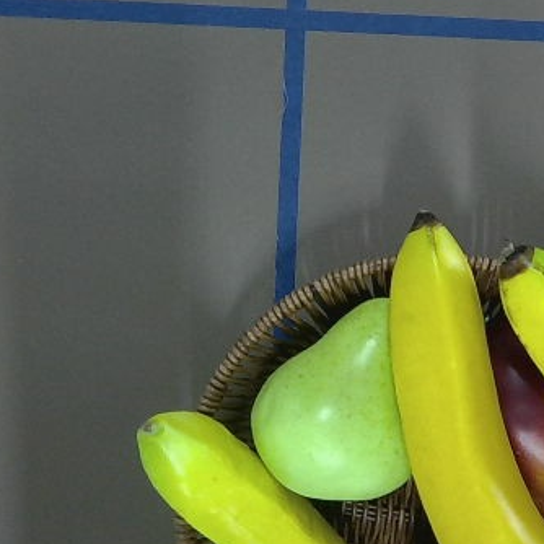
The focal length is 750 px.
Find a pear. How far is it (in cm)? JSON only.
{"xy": [329, 403], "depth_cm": 31.1}
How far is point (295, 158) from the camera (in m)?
0.380
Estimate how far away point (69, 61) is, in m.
0.373
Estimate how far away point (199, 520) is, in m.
0.310
